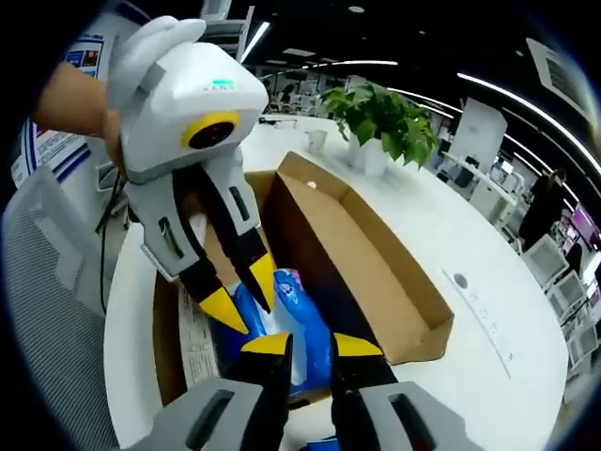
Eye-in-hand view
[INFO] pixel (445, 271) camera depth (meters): 0.325
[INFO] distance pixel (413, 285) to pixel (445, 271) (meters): 0.143
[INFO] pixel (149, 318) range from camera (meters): 0.171
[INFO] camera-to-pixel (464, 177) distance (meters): 3.252
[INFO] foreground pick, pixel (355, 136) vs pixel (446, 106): pixel (355, 136)
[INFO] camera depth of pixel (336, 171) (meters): 0.564
